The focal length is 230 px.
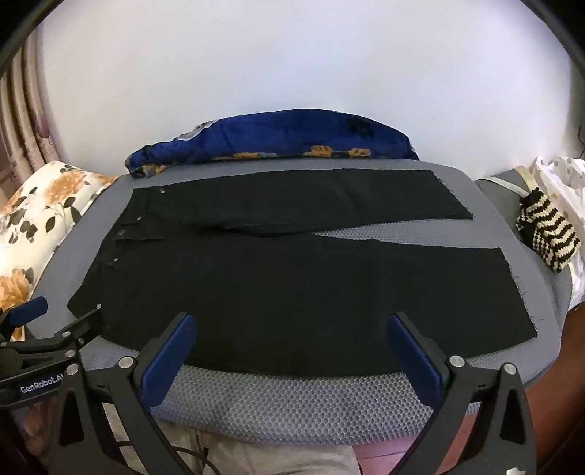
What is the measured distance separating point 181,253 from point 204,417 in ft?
0.79

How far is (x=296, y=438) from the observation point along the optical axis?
152 mm

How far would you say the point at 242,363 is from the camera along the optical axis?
8.29 inches

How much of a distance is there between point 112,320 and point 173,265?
13.1 cm

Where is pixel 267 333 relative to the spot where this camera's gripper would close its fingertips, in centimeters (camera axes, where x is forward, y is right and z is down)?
(10.6, -2.8, 5.9)

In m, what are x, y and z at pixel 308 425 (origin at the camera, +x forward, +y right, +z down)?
(0.162, 0.016, 0.167)

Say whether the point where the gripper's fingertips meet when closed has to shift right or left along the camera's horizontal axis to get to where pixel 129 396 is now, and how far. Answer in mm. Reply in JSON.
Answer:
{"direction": "left", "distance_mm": 53}

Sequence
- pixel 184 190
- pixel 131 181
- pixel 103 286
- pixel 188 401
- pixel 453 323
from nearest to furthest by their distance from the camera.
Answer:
1. pixel 188 401
2. pixel 453 323
3. pixel 103 286
4. pixel 184 190
5. pixel 131 181

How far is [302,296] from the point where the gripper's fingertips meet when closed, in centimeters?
14.1

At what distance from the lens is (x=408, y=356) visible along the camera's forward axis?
8.1cm

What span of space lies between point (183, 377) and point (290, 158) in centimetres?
51.9

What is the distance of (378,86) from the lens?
46.4 cm

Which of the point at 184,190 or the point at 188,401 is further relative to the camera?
the point at 184,190

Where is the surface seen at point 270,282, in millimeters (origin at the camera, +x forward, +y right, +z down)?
(283, -28, 45)

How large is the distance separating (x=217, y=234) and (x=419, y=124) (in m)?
0.63

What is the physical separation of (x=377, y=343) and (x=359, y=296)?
0.07m

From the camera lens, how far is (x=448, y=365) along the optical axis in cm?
6.0

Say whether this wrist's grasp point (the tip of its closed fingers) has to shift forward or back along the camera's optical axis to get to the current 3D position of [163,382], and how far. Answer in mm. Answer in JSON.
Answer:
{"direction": "back", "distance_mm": 61}

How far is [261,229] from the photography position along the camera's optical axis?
1.125ft

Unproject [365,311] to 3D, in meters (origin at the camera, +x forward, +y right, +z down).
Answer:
(0.247, 0.087, 0.076)

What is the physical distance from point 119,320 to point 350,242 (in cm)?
36.0

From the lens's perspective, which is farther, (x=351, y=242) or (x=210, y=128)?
(x=210, y=128)

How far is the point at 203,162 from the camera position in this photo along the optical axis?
1.848 ft

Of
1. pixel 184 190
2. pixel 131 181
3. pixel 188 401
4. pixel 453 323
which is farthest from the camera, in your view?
pixel 131 181

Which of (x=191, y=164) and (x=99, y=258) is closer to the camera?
(x=99, y=258)

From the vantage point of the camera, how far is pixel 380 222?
361 millimetres

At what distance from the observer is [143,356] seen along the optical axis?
0.07 metres
